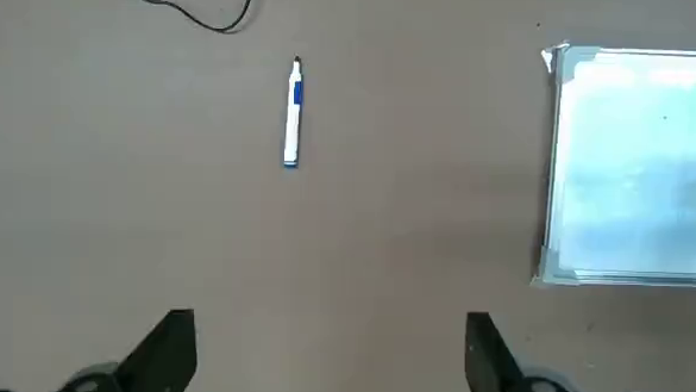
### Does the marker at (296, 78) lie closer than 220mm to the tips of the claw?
no

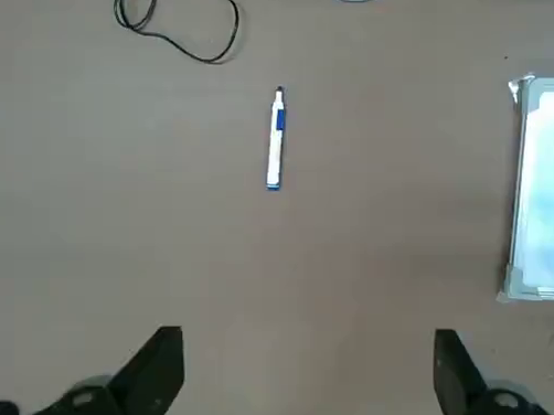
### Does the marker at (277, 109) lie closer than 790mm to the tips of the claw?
yes

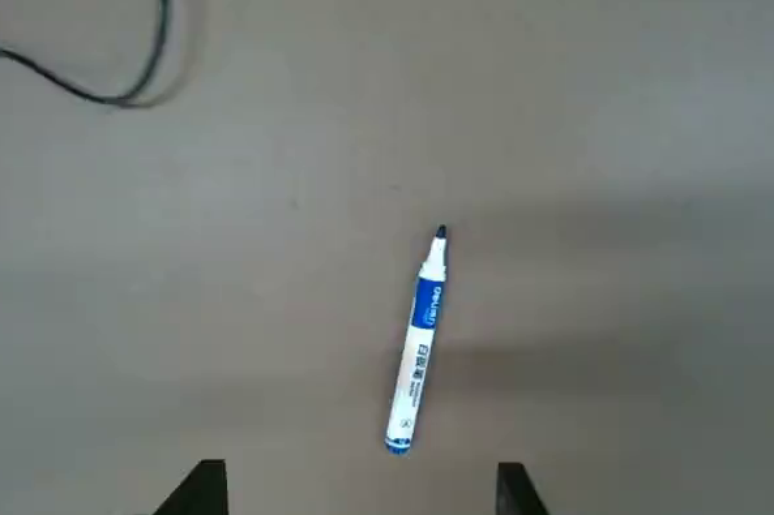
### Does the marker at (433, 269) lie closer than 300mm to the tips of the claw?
yes

